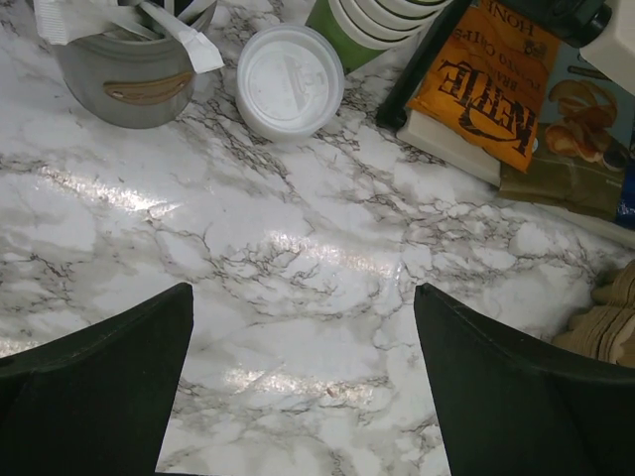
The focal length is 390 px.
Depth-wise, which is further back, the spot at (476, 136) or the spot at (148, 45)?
Of the spot at (476, 136) and the spot at (148, 45), the more distant from the viewpoint is the spot at (476, 136).
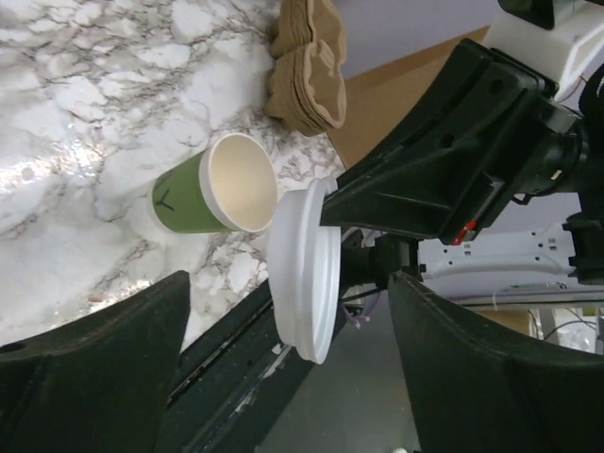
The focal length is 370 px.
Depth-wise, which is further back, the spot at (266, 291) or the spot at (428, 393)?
Of the spot at (266, 291) and the spot at (428, 393), the more distant from the viewpoint is the spot at (266, 291).
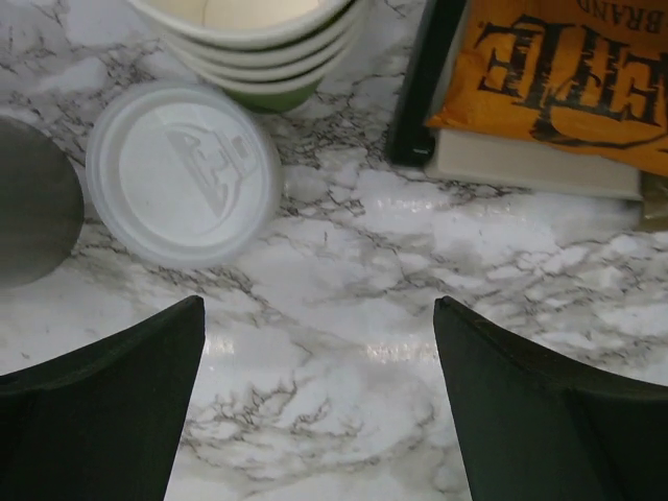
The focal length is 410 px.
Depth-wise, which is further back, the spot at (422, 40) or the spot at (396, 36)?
Of the spot at (422, 40) and the spot at (396, 36), the more distant from the viewpoint is the spot at (396, 36).
